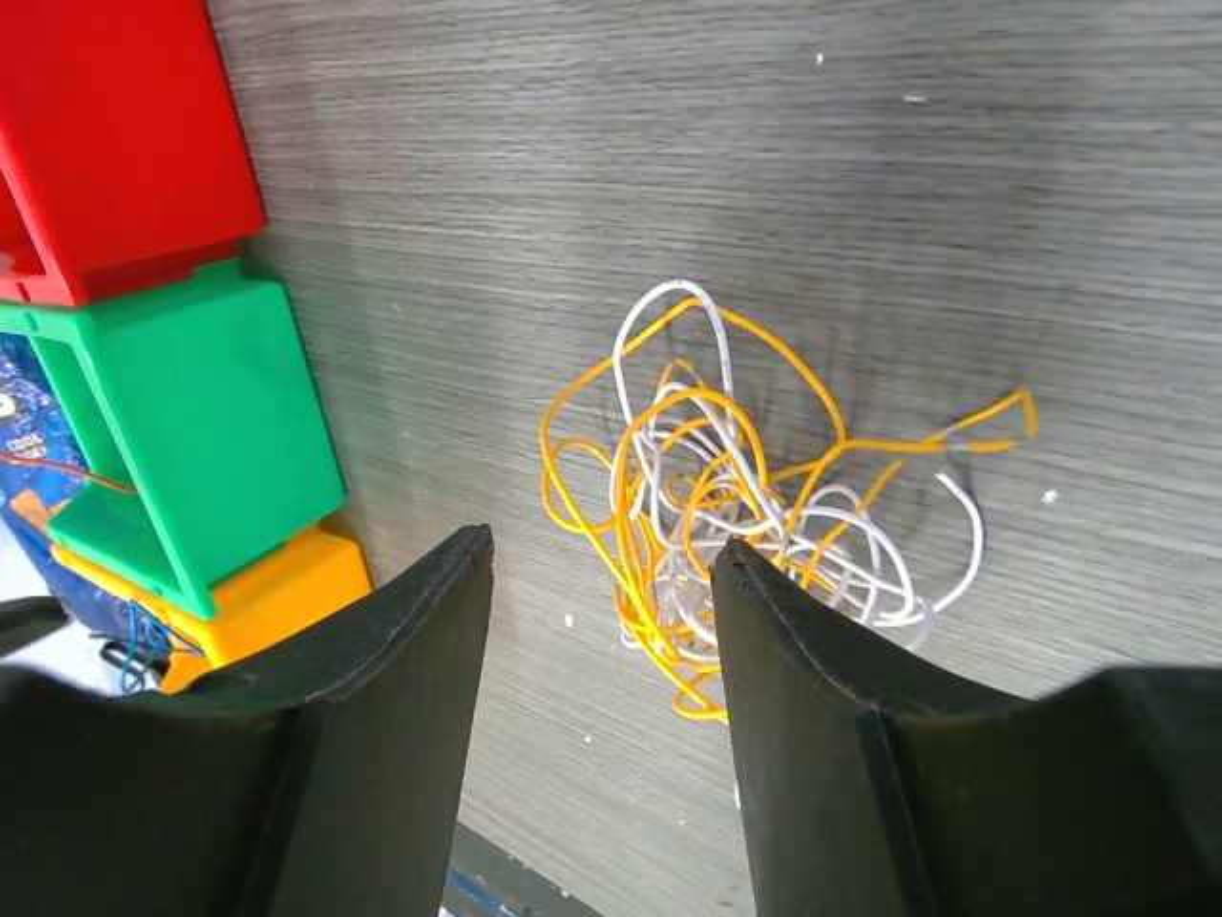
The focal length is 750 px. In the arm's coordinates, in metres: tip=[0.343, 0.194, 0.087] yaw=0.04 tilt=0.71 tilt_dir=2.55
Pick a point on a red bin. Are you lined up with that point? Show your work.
Red bin: pixel (115, 136)
Going straight down, the gripper lands at: (740, 436)
Gap right in the image ≈ -0.202 m
Gap up in the image ≈ 0.065 m
Image right, in the arm's axes = (cos(yaw), sin(yaw)) = (cos(0.04), sin(0.04)) = (0.999, 0.040)
Image up, in the arm's axes = (-sin(yaw), cos(yaw)) = (-0.040, 0.999)
Move = gap right × image right + gap up × image up = -0.202 × (0.999, 0.040) + 0.065 × (-0.040, 0.999) = (-0.204, 0.057) m
New position = tip + move = (0.343, 0.194) + (-0.204, 0.057) = (0.139, 0.251) m
Length of the move = √((-0.204)² + 0.057²) = 0.212 m
Lined up (within 0.02 m)? 0.212 ≥ 0.02, so no
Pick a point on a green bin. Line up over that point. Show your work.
Green bin: pixel (210, 430)
Going straight down, the gripper lands at: (740, 436)
Gap right in the image ≈ -0.190 m
Gap up in the image ≈ -0.034 m
Image right, in the arm's axes = (cos(yaw), sin(yaw)) = (cos(0.04), sin(0.04)) = (0.999, 0.040)
Image up, in the arm's axes = (-sin(yaw), cos(yaw)) = (-0.040, 0.999)
Move = gap right × image right + gap up × image up = -0.190 × (0.999, 0.040) + (-0.034) × (-0.040, 0.999) = (-0.188, -0.042) m
New position = tip + move = (0.343, 0.194) + (-0.188, -0.042) = (0.155, 0.152) m
Length of the move = √((-0.188)² + (-0.042)²) = 0.193 m
Lined up before moving (within 0.02 m)? 0.193 ≥ 0.02, so no
